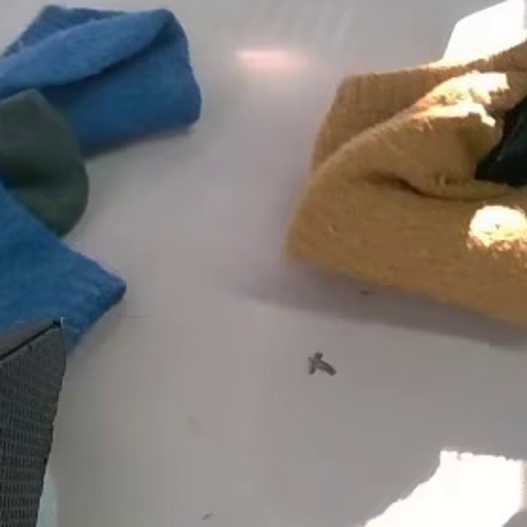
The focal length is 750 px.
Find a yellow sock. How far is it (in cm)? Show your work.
Location: (446, 193)
Edge pixels: (426, 296), (504, 46)
Size in pixels = √((504 − 426)² + (296 − 46)²) = 262 px
Actual size ≈ 8.1 cm
Distance = focal length × actual size ÷ size in pixels = 750 × 8.1 ÷ 262 = 23.2 cm
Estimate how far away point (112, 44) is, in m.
0.278
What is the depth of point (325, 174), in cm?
22.2
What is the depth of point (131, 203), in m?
0.256
